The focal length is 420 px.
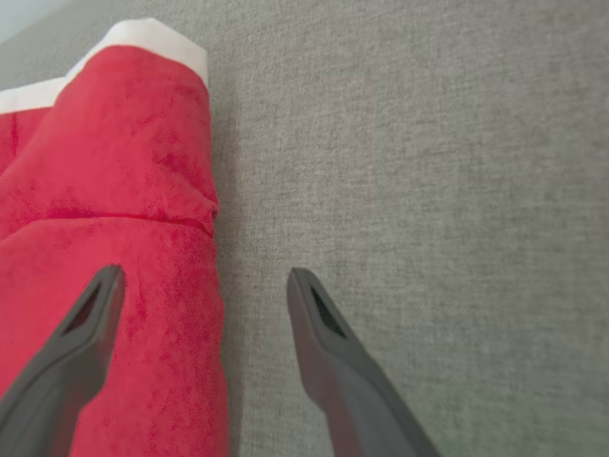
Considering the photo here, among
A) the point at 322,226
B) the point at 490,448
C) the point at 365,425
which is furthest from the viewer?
the point at 322,226

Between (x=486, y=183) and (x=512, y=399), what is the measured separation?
61mm

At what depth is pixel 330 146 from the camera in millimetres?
164

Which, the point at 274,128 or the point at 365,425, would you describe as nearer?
the point at 365,425

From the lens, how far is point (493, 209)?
13.8 cm

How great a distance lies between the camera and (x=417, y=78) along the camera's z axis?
0.525 ft

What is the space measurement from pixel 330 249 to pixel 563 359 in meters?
0.069

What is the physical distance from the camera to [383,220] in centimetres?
14.9

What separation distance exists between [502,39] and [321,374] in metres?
0.129

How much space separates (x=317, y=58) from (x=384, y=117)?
0.146ft

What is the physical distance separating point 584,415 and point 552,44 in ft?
0.354

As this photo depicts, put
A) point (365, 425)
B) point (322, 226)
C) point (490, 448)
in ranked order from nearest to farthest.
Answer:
point (365, 425) < point (490, 448) < point (322, 226)

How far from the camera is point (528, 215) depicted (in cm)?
13.5

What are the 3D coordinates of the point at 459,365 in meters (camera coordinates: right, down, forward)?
(0.043, 0.039, 0.130)

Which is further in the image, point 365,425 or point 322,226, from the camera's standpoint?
point 322,226

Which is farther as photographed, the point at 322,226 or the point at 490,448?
the point at 322,226

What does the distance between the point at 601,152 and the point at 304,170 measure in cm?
8.8

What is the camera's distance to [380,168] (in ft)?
0.507

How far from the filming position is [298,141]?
0.170m

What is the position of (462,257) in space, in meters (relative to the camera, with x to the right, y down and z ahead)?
(0.046, 0.008, 0.137)

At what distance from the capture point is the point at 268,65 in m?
0.190

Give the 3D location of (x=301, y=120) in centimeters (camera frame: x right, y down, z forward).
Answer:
(-0.1, -4.4, 17.3)

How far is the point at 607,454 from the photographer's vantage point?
4.53 inches
